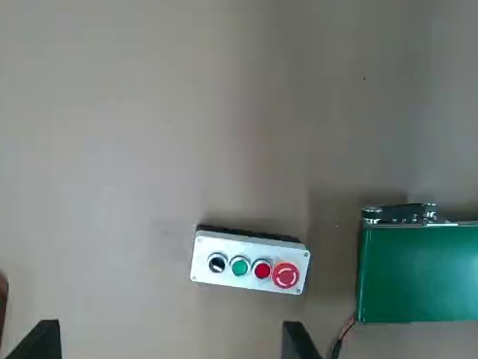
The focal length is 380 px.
fingertip distance (the emergency-stop button seen at (x=286, y=274)) (cm) ... 41.1
gripper advance to level with the green button seen at (x=238, y=268) (cm) ... 38.4
the green button seen at (x=238, y=268) L-R distance from jaws (cm) ... right by 6.6
